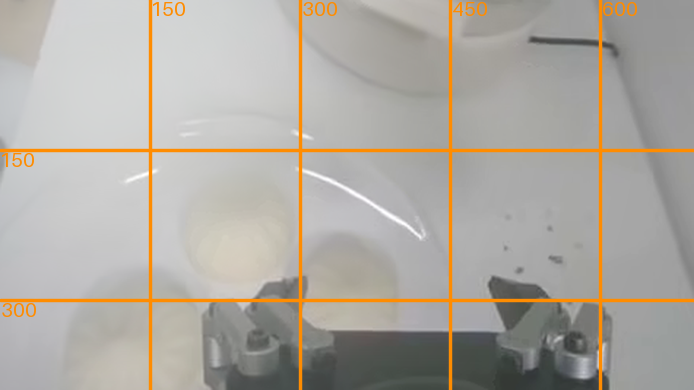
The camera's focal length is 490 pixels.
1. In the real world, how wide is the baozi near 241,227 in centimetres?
7.9
